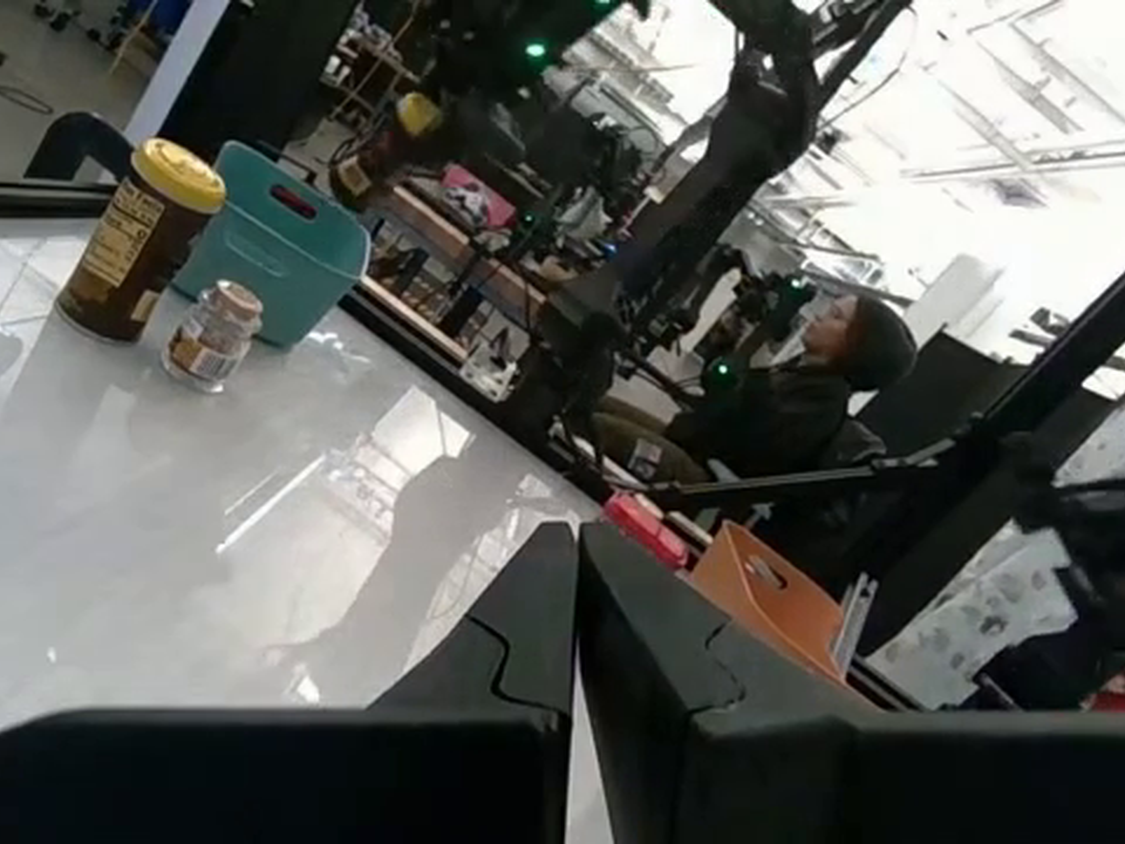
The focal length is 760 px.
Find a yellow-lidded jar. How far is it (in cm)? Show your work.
Position in the image: (169, 195)
Edges: (97, 333), (191, 154)
Size in the image = sqrt((191 - 97)**2 + (333 - 154)**2) = 202 px
Real size ~ 11.4 cm
Distance from the camera = focal length * real size / size in the image = 760 * 11.4 / 202 = 42.9 cm
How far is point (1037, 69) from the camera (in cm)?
355.2
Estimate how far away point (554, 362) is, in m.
0.752
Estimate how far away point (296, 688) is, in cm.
31.5
